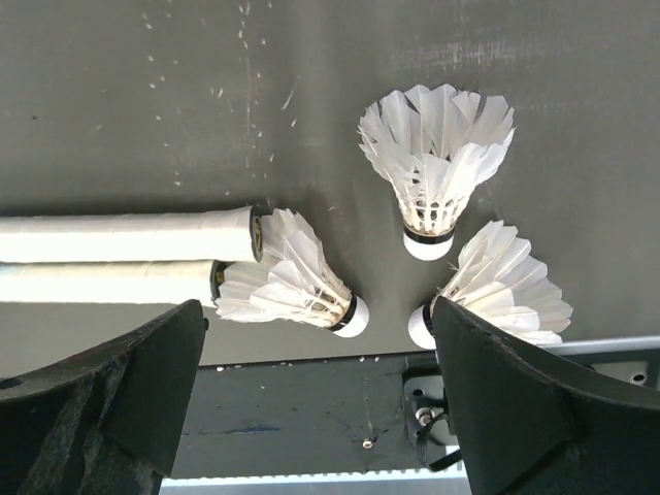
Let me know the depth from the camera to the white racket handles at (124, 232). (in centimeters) 21.8 centimeters
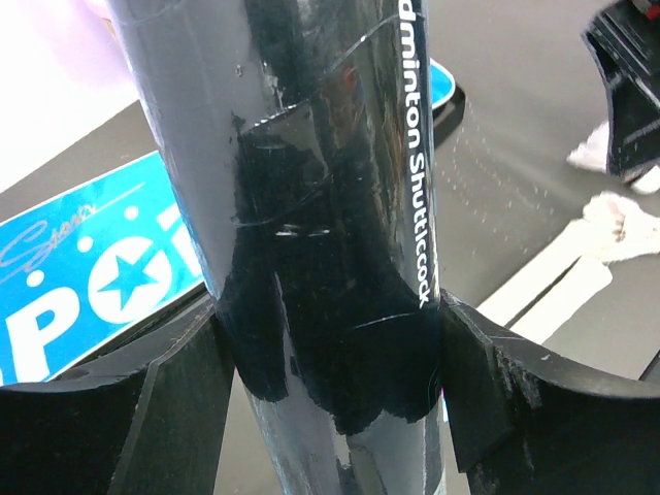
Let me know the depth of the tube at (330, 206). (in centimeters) 8.4 centimeters
